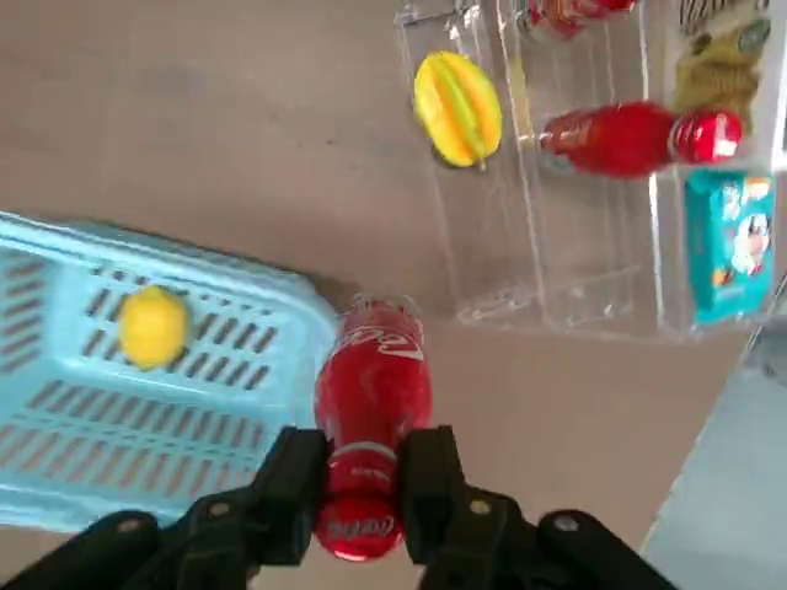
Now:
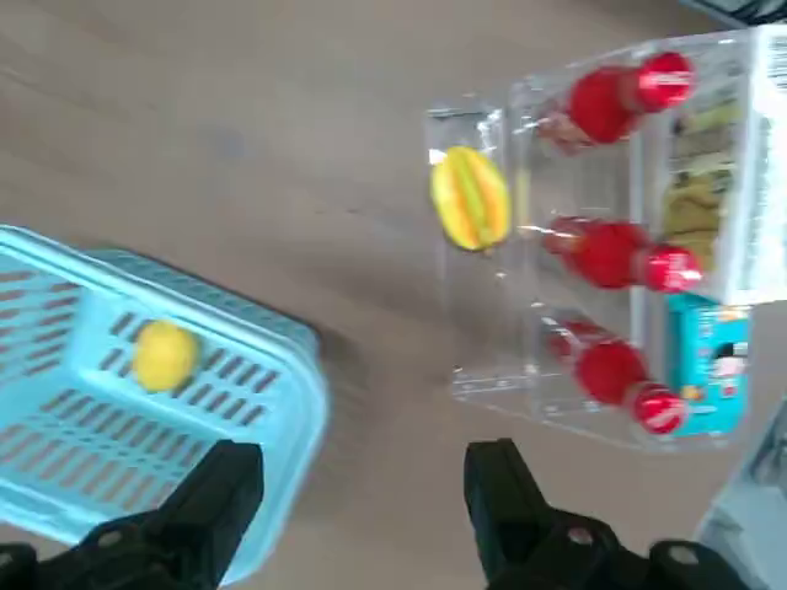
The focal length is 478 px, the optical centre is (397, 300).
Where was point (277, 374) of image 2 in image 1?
[276, 329]
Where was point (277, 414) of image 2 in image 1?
[284, 372]
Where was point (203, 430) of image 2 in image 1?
[209, 401]
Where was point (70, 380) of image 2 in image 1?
[53, 371]
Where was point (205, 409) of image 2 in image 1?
[206, 379]
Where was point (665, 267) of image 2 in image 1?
[709, 133]
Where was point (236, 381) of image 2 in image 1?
[235, 344]
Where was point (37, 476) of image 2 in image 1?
[41, 474]
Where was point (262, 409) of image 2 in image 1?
[267, 369]
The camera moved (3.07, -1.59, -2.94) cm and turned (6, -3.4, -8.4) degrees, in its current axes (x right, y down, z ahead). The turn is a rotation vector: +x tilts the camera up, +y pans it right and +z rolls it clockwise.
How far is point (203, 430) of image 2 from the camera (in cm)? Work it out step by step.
Match in image 1: (209, 401)
Lens distortion: small
Corrected for the turn = (209, 401) rotated by (-6, 3.4, 8.4) degrees = (220, 425)
Parallax in x = 220 − 203 = 17 px
Pixels from centre = 220 − 397 = -177 px
Depth = (focal length × move right − pixels from centre × move ahead) ÷ parallax = (478 × 3.07 − (-177) × (-2.94)) ÷ 17 = (1467.46 − 520.38) ÷ 17 = 947.08 ÷ 17 = 55.7 cm
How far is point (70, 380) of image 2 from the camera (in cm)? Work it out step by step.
Match in image 1: (53, 371)
Lens distortion: small
Corrected for the turn = (53, 371) rotated by (-6, 3.4, 8.4) degrees = (79, 371)
Parallax in x = 79 − 70 = 9 px, too small to triangulate
Estimated depth ≈ 53.7 cm
